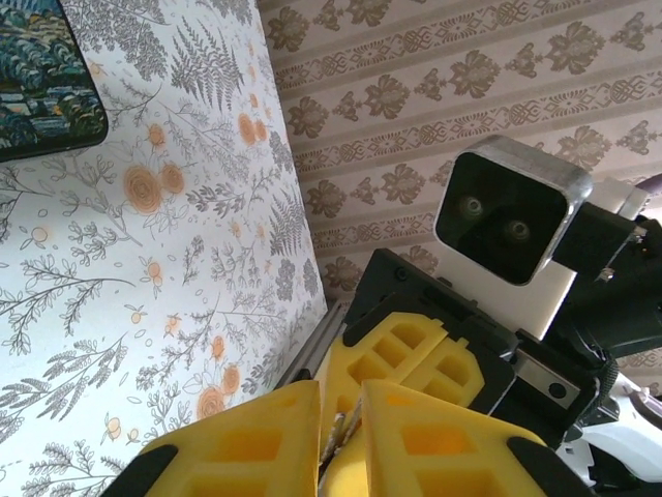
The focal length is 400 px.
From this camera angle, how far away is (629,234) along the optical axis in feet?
0.407

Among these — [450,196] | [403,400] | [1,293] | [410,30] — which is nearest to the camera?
[403,400]

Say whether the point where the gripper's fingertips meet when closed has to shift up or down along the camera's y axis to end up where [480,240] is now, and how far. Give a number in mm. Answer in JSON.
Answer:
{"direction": "up", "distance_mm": 37}

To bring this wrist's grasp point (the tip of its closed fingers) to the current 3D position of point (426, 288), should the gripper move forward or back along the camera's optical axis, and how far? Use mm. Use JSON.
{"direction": "forward", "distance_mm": 73}

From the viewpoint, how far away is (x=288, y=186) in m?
0.611

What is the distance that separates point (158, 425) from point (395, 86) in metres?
0.561

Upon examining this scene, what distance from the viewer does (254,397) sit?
438mm

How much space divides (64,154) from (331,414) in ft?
0.836

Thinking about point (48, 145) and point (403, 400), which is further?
point (48, 145)

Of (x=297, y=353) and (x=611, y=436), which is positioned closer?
(x=611, y=436)

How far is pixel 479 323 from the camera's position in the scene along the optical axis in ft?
0.497

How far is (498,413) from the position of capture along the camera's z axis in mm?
157

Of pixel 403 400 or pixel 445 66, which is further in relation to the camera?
pixel 445 66

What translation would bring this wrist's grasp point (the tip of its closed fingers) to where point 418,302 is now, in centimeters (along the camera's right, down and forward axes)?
(3.1, -1.3, 6.4)

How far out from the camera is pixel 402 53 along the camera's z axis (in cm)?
61.9

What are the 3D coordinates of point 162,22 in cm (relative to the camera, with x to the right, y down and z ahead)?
(-16.4, -21.6, 38.0)

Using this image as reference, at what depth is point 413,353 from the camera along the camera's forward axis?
0.441ft

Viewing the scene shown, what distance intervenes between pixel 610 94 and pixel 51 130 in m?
0.671

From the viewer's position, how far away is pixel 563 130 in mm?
594

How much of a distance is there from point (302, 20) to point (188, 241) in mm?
460

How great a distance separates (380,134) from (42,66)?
546 mm

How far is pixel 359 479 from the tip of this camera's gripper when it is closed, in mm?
29

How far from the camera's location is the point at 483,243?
5.85 inches

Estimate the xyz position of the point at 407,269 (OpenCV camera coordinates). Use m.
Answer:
(0.031, 0.009, 0.171)

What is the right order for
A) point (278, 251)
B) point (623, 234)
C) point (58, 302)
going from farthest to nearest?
point (278, 251), point (58, 302), point (623, 234)

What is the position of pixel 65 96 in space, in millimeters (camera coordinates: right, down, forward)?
(-116, -66, 172)

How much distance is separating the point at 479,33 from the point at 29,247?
61.4 centimetres
